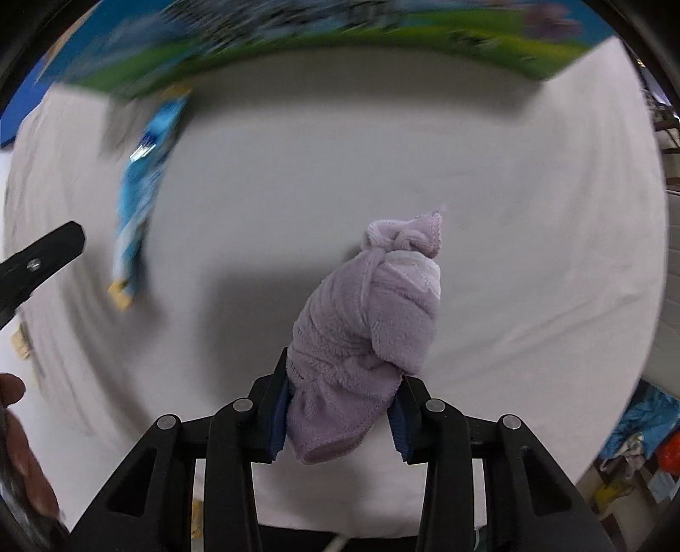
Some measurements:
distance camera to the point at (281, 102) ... 12.4 cm
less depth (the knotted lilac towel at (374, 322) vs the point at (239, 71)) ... The knotted lilac towel at (374, 322)
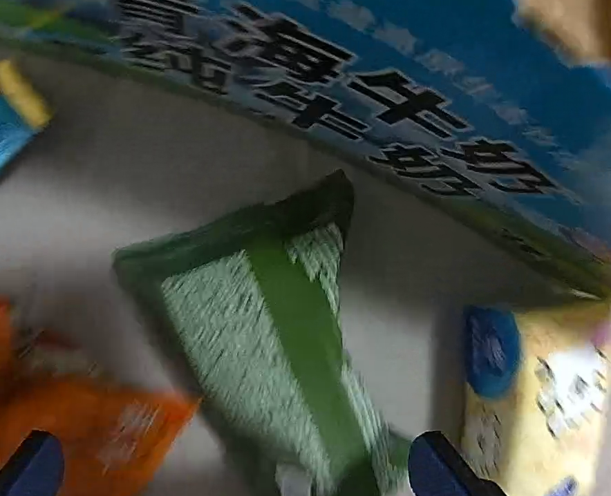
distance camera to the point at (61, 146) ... 12.8 cm
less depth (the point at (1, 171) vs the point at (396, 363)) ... The point at (1, 171)
